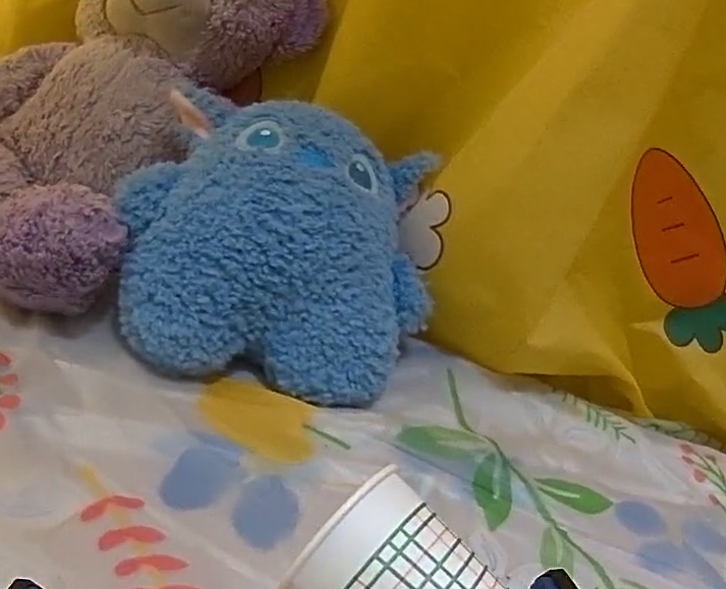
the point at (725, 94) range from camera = 15.4 in.
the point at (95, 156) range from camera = 16.3 in.
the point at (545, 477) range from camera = 13.9 in.
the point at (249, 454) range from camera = 11.5 in.
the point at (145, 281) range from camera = 12.3 in.
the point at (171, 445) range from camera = 10.9 in.
